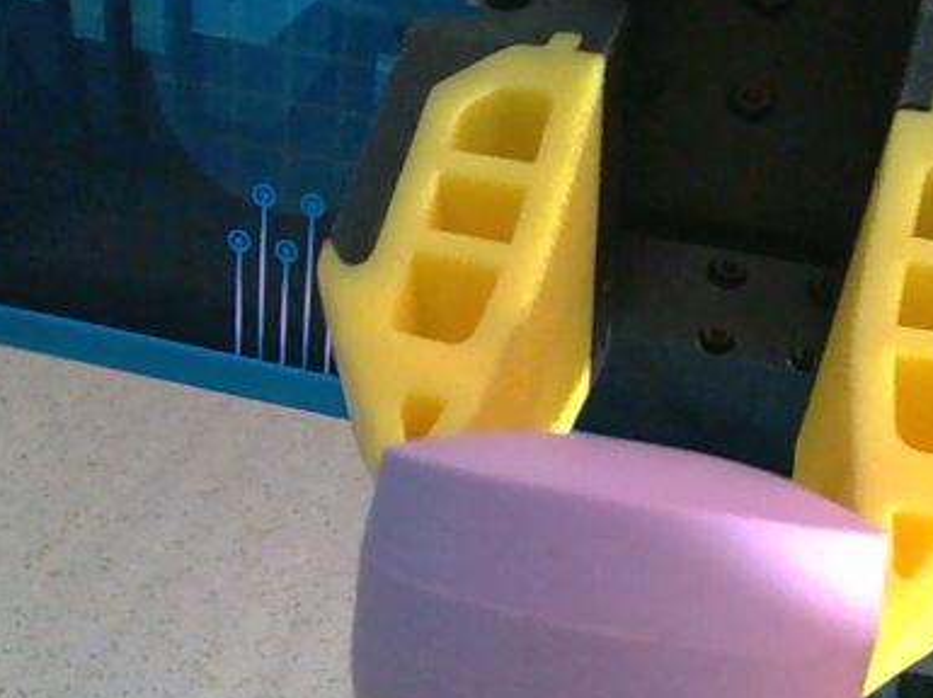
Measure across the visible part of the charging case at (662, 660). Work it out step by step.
Actual span ~ 3.7 cm
Edges: (358, 605), (859, 696)
Apparent span = sqrt((859 - 358)**2 + (696 - 605)**2) = 509 px
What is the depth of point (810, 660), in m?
0.064
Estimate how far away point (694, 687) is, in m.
0.061
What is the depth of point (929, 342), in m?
0.094
